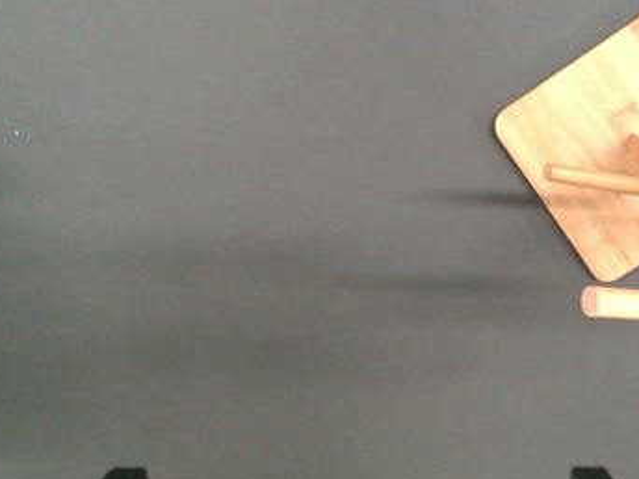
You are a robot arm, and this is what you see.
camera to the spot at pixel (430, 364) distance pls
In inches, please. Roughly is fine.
24 in
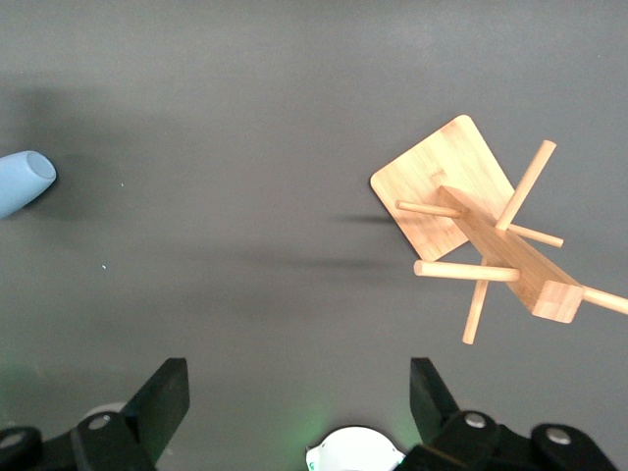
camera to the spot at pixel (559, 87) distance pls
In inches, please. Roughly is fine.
20 in
